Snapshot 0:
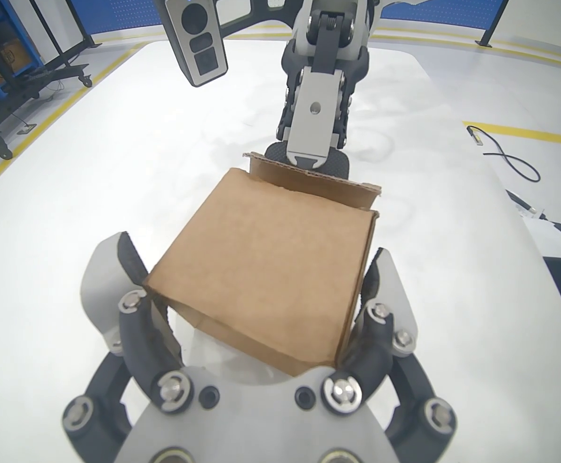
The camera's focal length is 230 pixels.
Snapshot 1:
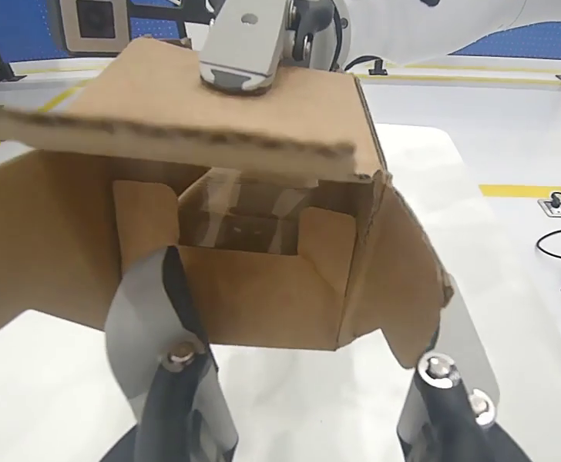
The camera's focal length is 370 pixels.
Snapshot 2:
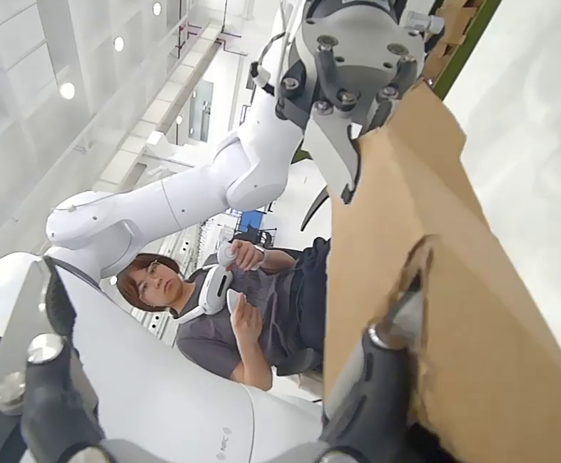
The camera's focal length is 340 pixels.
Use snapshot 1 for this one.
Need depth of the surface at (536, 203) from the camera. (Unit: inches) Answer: It's about 58.6 inches away.
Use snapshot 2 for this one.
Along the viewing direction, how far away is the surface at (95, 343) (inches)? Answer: Roughly 14.6 inches.
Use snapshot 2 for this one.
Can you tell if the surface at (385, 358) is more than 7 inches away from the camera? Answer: No.
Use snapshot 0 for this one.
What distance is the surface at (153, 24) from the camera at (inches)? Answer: Somewhere near 89.3 inches.
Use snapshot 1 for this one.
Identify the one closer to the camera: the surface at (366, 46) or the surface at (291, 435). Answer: It's the surface at (291, 435).
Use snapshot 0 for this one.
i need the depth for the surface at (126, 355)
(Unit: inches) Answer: The surface at (126, 355) sits about 2.5 inches away.
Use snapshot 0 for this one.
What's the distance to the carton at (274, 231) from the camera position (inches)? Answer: That's 4.2 inches.
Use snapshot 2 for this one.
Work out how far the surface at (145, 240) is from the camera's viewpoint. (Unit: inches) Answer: Roughly 21.2 inches.
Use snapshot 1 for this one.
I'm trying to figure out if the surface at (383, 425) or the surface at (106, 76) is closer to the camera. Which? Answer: The surface at (106, 76) is closest.
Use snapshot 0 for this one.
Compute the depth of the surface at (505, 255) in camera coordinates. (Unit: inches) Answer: Maybe 8.0 inches.
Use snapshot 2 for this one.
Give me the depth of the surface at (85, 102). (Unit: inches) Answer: About 198.8 inches.
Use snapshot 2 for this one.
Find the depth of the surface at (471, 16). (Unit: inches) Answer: Maybe 28.7 inches.
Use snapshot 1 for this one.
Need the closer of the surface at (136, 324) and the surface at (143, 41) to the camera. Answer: The surface at (136, 324) is the nearer one.
